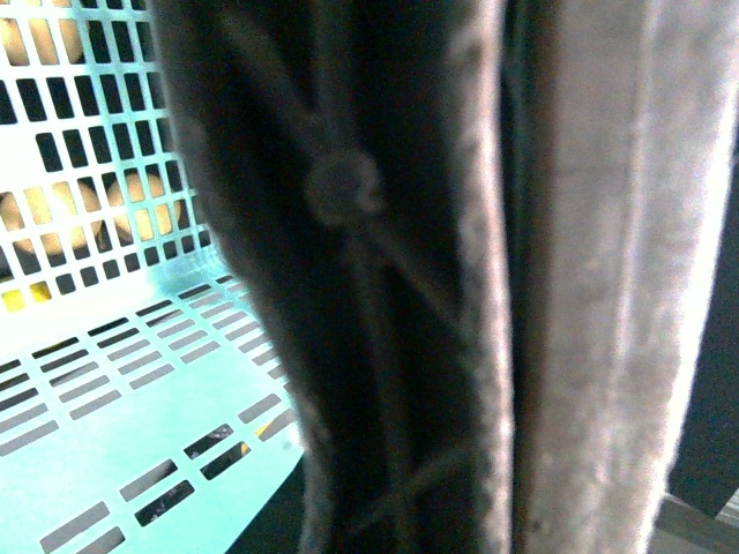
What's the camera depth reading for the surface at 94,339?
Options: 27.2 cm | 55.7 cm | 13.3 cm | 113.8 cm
27.2 cm
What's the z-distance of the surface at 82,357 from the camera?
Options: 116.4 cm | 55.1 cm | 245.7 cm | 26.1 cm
26.1 cm
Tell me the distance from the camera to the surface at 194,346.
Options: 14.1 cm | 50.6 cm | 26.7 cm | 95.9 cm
26.7 cm
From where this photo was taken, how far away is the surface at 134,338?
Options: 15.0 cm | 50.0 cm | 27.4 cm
27.4 cm
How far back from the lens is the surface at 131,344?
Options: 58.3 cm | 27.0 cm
27.0 cm
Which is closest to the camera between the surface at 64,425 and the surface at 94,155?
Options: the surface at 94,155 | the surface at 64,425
the surface at 64,425
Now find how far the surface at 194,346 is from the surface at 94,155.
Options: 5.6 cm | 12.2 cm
12.2 cm
